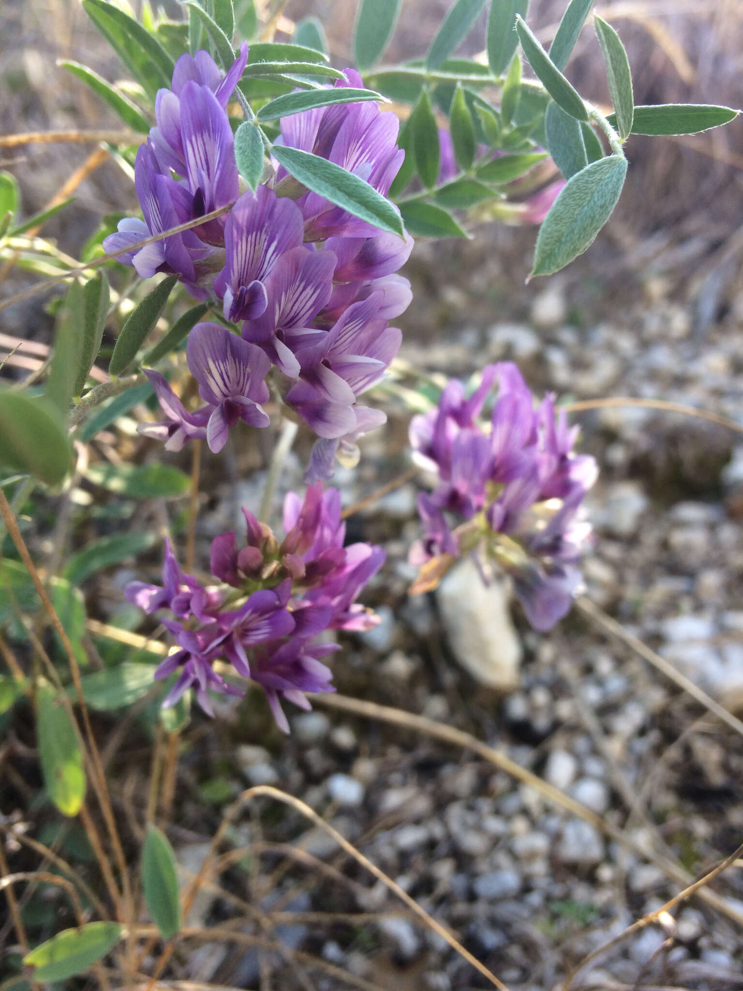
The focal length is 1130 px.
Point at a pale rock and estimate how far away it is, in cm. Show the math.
Location: (481, 626)
Endpoints: (456, 565), (505, 691)
Span in pixels = √((505 − 456)² + (691 − 565)²) = 135 px
Actual span ≈ 2.3 cm
Depth = focal length × actual span / span in pixels = 1130 × 2.3 / 135 = 19.3 cm
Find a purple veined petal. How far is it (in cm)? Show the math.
Location: (208, 147)
Endpoints: (194, 82), (219, 205)
Span in pixels = √((219 − 194)² + (205 − 82)²) = 126 px
Actual span ≈ 1.2 cm
Depth = focal length × actual span / span in pixels = 1130 × 1.2 / 126 = 10.8 cm
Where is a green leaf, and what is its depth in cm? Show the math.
Location: (66, 350)
Endpoints: (62, 415), (75, 278)
Span in pixels = √((75 − 62)² + (415 − 278)²) = 138 px
Actual span ≈ 1.1 cm
Depth = focal length × actual span / span in pixels = 1130 × 1.1 / 138 = 9.0 cm
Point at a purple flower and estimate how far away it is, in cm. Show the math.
Location: (507, 489)
Endpoints: (458, 382), (557, 621)
Span in pixels = √((557 − 458)² + (621 − 382)²) = 259 px
Actual span ≈ 3.3 cm
Depth = focal length × actual span / span in pixels = 1130 × 3.3 / 259 = 14.4 cm
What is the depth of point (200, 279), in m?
0.110
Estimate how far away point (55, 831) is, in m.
0.157
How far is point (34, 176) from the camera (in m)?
0.224
